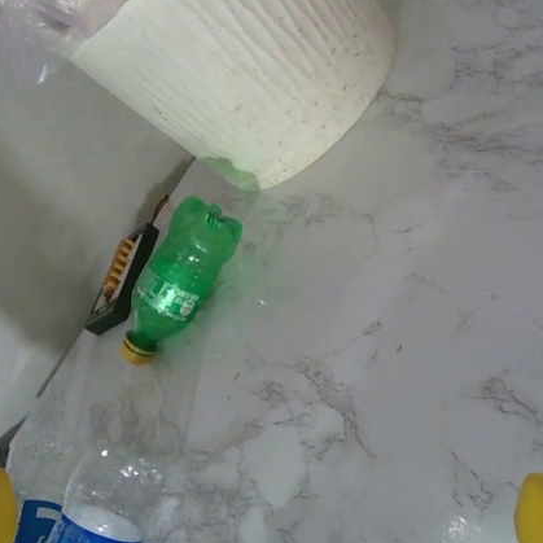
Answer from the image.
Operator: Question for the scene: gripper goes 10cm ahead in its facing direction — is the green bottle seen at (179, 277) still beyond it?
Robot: Yes.
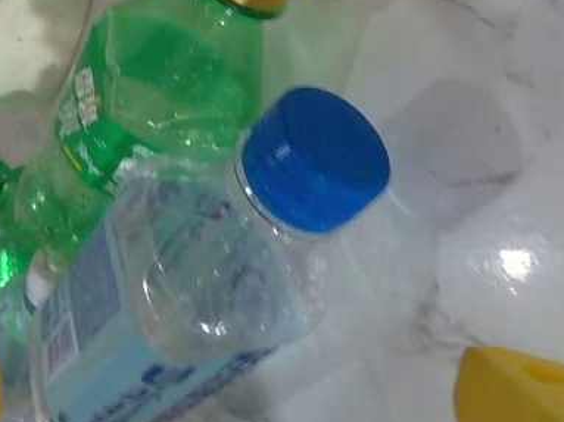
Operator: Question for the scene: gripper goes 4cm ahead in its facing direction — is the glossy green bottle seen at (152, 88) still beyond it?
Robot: Yes.
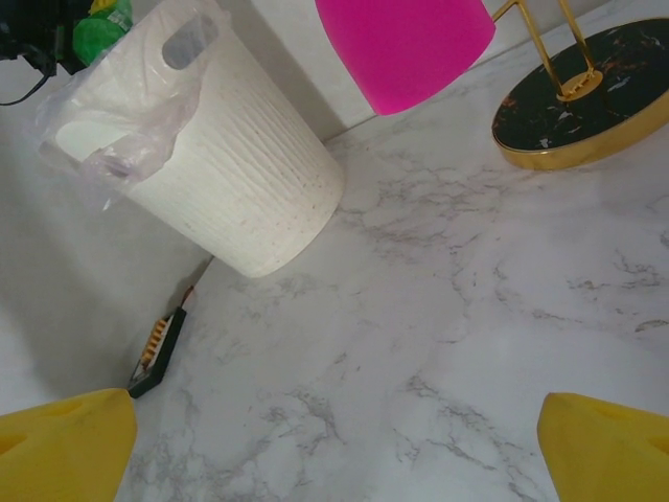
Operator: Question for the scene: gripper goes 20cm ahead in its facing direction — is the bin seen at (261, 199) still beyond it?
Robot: Yes.
